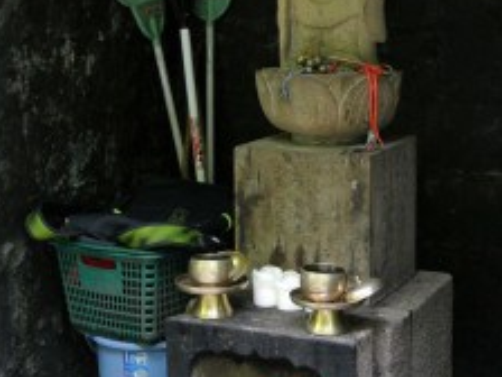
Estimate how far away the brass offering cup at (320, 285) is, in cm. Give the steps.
Edges: (299, 283), (347, 283)
Real size ≈ 15.4 cm
Apparent size = 347 - 299 = 48 px
Focal length ≈ 1140 px
Depth = focal length · real size / apparent size = 1140 · 15.4 / 48 = 365.8 cm
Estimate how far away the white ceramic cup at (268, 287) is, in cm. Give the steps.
Edges: (266, 265), (266, 309)
Real size ≈ 15.3 cm
Apparent size = 309 - 265 = 44 px
Depth = focal length · real size / apparent size = 1140 · 15.3 / 44 = 396.4 cm
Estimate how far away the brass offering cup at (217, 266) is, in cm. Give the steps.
Edges: (187, 273), (247, 266)
Real size ≈ 20.7 cm
Apparent size = √((247 - 187)² + (273 - 266)²) = 60 px
Depth = focal length · real size / apparent size = 1140 · 20.7 / 60 = 393.3 cm
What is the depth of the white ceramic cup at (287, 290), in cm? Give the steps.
Edges: (288, 269), (288, 312)
Real size ≈ 14.6 cm
Apparent size = 312 - 269 = 43 px
Depth = focal length · real size / apparent size = 1140 · 14.6 / 43 = 387.1 cm
